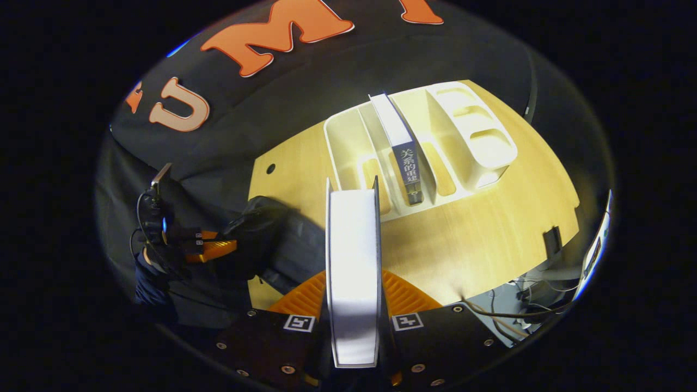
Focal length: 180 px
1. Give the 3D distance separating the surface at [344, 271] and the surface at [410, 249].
approximately 28.8 cm
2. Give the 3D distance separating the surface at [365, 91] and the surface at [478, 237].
approximately 62.3 cm
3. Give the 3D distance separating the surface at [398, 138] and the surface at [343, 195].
approximately 12.7 cm
